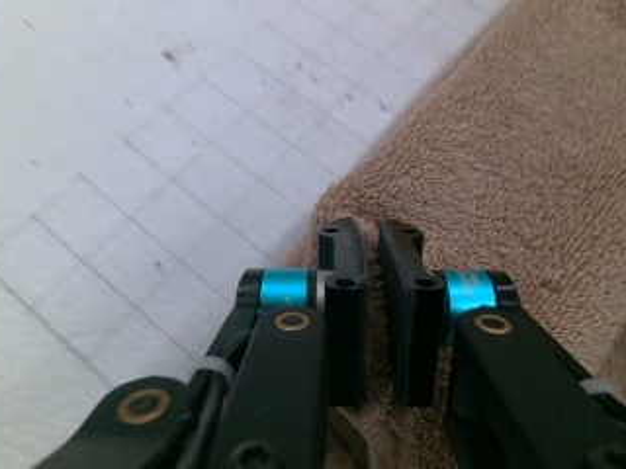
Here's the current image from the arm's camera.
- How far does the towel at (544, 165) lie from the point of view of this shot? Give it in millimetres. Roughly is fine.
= 152
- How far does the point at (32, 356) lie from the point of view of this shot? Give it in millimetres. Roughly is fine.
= 125
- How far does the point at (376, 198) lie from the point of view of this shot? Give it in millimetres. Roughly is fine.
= 135
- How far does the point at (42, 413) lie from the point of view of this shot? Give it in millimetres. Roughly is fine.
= 120
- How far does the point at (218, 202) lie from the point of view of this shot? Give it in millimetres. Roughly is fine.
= 148
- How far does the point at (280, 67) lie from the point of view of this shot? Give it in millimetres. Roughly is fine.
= 173
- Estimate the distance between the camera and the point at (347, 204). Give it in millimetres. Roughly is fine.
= 131
